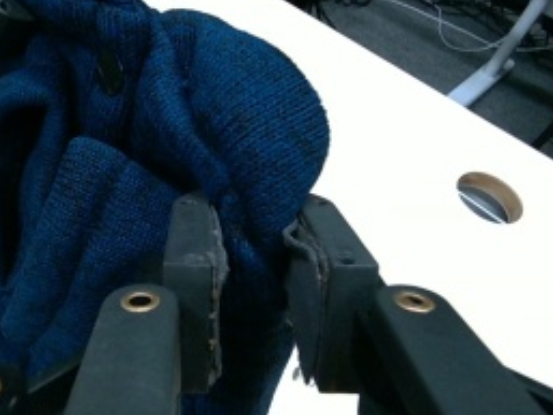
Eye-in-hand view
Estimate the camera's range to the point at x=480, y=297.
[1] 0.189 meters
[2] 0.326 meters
[2]
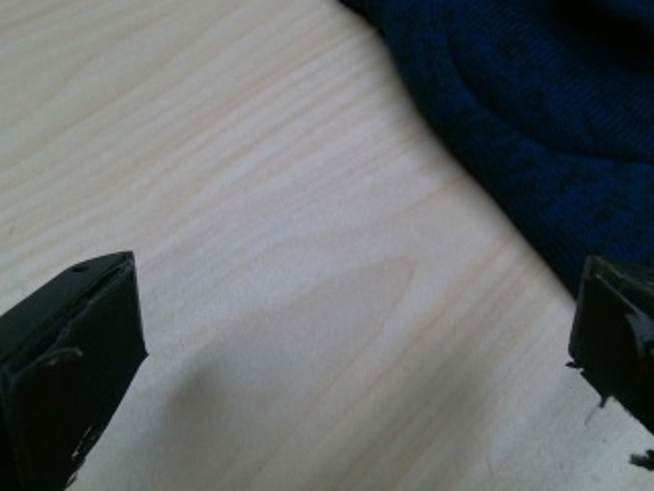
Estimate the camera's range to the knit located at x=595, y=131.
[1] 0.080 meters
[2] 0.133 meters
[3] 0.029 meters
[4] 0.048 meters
[2]
